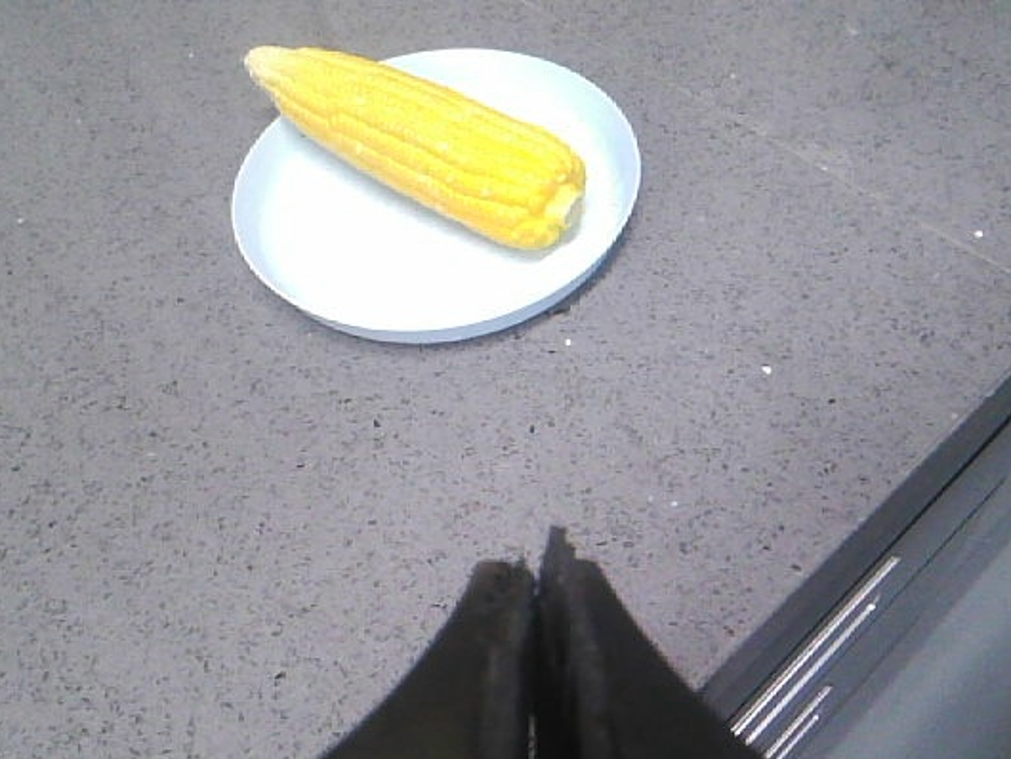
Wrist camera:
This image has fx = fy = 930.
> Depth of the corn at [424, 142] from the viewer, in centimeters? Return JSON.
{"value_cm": 39.2}
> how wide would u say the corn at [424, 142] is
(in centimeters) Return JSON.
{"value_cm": 4.9}
